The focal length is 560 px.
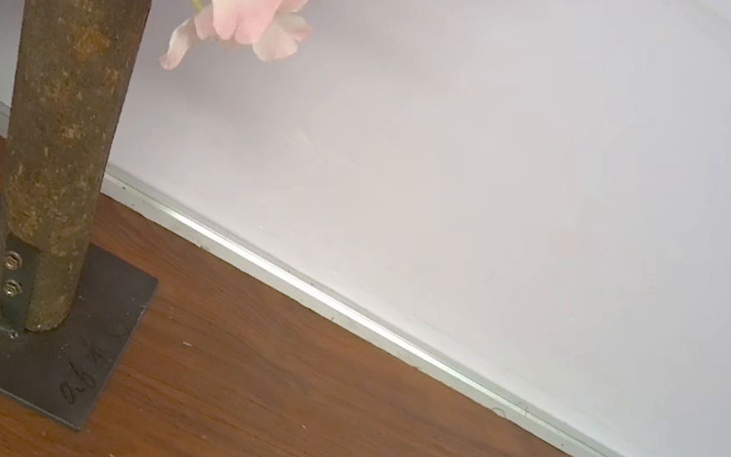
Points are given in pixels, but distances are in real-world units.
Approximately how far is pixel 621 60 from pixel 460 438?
0.285m

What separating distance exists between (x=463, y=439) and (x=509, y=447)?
0.052 metres

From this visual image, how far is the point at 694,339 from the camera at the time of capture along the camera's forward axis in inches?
21.29

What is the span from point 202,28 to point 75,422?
24.8 cm

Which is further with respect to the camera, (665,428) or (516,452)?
(665,428)

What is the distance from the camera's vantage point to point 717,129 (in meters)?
0.449

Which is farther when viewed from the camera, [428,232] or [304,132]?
[428,232]

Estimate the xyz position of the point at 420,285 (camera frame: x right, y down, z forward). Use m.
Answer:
(0.046, 0.051, 0.537)

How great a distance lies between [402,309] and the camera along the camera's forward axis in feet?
1.815

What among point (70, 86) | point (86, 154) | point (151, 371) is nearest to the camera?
point (70, 86)

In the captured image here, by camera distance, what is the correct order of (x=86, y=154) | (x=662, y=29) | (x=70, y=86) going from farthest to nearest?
1. (x=662, y=29)
2. (x=86, y=154)
3. (x=70, y=86)

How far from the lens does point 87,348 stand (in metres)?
0.356

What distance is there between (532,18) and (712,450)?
43.3cm

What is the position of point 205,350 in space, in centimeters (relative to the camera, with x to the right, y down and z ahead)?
(-12.3, 8.8, 41.6)

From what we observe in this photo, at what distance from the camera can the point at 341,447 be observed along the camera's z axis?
42.7cm

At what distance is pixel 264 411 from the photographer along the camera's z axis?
409 millimetres

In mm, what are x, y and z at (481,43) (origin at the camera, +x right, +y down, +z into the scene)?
(69, -109, 431)

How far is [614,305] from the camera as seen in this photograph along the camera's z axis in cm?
53.0

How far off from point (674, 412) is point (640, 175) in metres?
0.245

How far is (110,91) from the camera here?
256 millimetres

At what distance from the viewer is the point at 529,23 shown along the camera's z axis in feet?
1.388

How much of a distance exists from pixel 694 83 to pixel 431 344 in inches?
10.41

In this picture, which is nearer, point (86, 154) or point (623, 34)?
point (86, 154)
